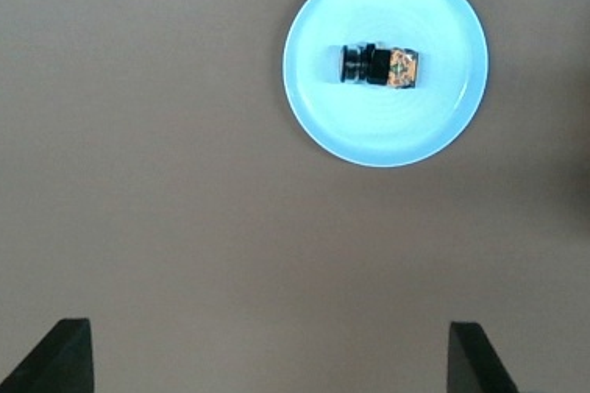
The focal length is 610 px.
Tell me which way, left or right, the TCP should go for the blue plate at column 384, row 3.
right
Based on the wrist camera, what up or down move of the end effector aligns it with the blue plate at column 384, row 3?
up 5.5 in
After a 37 in push forward along its pointing axis, is the end effector still shy of the blue plate at column 384, row 3? Answer yes or no.
no
